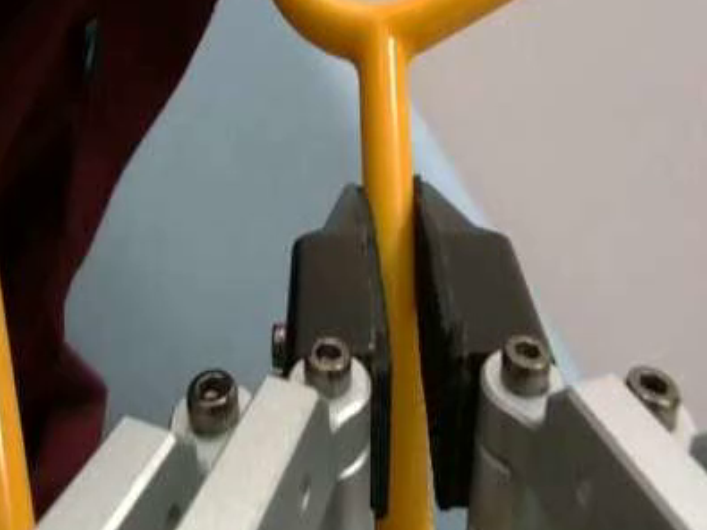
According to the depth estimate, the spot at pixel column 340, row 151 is 53.7 centimeters from the camera.
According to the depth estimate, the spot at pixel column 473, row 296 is 10.0 centimeters from the camera.
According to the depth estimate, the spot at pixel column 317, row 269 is 10.3 centimeters from the camera.
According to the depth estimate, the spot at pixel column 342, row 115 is 53.8 centimeters from the camera.
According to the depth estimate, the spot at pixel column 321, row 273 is 10.2 centimeters from the camera.
